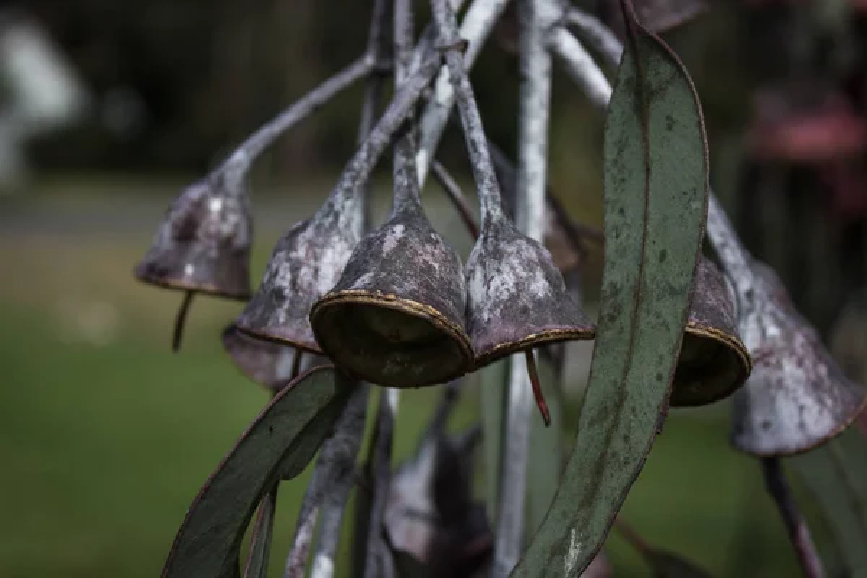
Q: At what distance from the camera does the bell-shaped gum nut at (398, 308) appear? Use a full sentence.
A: The bell-shaped gum nut at (398, 308) sits 24.5 centimeters from the camera.
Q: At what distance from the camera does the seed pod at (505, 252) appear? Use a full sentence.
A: The seed pod at (505, 252) sits 25.5 centimeters from the camera.
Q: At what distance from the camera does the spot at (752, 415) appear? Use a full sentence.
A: The spot at (752, 415) sits 29.4 centimeters from the camera.
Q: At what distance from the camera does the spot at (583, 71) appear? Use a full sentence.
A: The spot at (583, 71) sits 31.3 centimeters from the camera.
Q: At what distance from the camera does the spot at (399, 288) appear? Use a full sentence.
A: The spot at (399, 288) sits 24.7 centimeters from the camera.
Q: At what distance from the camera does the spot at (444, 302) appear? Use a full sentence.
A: The spot at (444, 302) sits 24.9 centimeters from the camera.
